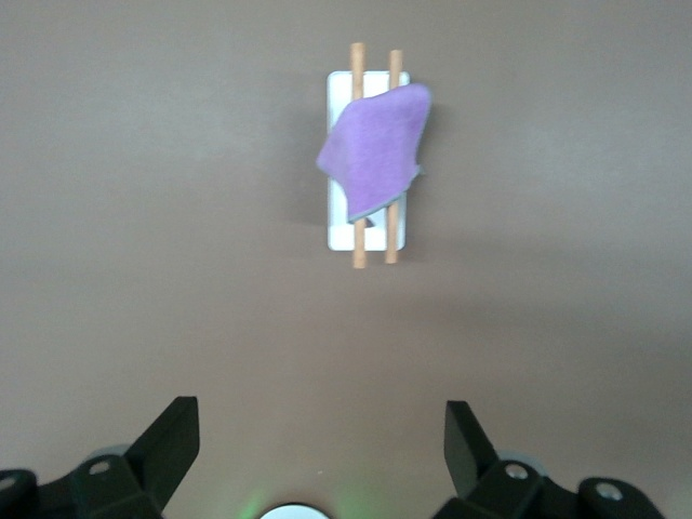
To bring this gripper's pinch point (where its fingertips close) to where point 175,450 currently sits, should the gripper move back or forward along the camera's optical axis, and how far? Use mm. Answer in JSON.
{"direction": "back", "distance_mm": 34}

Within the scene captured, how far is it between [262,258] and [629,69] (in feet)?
1.84

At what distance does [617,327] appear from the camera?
621mm

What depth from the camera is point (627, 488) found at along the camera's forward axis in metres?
0.10

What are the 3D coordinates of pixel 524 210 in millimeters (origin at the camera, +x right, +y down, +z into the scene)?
(247, -76, 588)

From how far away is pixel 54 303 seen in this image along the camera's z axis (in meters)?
0.61

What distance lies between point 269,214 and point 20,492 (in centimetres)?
51.3

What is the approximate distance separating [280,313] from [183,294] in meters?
0.14

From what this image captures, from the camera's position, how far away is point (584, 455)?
66.4 cm

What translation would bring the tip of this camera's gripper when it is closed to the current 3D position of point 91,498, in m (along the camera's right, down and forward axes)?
(-0.047, -0.010, -0.072)

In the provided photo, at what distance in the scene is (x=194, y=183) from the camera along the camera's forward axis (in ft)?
1.91

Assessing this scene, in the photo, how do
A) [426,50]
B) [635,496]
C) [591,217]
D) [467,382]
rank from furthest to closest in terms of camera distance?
[467,382] → [591,217] → [426,50] → [635,496]

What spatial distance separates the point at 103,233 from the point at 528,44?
2.093 ft

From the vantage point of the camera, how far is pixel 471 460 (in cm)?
11.6

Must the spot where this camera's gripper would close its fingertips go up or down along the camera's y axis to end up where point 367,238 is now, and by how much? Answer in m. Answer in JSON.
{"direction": "up", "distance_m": 0.098}

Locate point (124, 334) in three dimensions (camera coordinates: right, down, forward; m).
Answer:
(-0.337, 0.106, 0.625)

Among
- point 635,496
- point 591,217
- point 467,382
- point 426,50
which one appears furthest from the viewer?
point 467,382

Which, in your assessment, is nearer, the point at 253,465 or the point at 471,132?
the point at 471,132

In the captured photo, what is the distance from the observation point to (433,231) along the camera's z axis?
0.59 meters

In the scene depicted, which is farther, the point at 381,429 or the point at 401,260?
the point at 381,429

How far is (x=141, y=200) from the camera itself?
23.11 inches

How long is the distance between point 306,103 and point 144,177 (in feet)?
0.81

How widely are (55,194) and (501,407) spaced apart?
0.73 meters

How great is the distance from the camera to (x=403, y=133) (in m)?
0.47

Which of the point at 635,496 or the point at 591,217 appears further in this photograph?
the point at 591,217

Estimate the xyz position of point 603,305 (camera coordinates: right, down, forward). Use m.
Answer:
(0.376, 0.061, 0.615)

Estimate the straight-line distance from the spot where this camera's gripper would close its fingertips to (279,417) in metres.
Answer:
0.53
